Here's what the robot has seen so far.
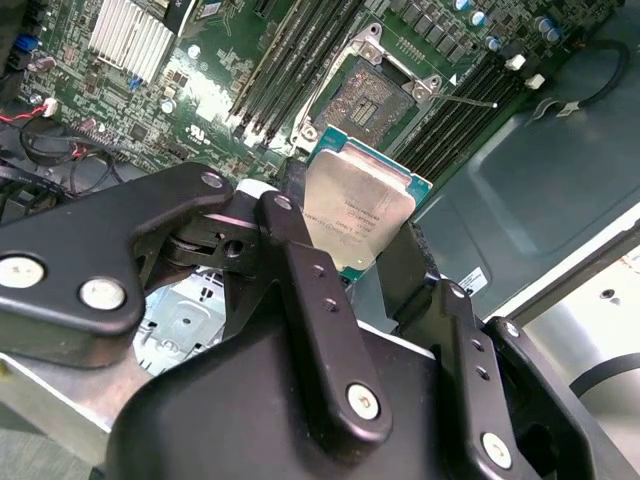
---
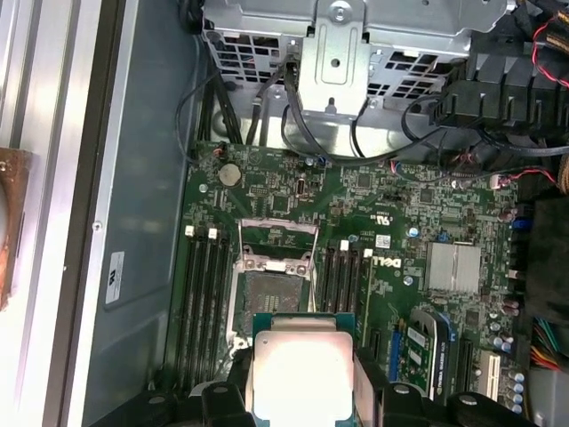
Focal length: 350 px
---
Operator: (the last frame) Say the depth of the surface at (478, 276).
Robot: approximately 0.316 metres
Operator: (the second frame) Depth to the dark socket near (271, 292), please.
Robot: approximately 0.317 metres
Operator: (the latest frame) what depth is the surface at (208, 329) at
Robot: approximately 0.317 metres
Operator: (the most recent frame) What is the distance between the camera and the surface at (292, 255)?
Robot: approximately 0.321 metres
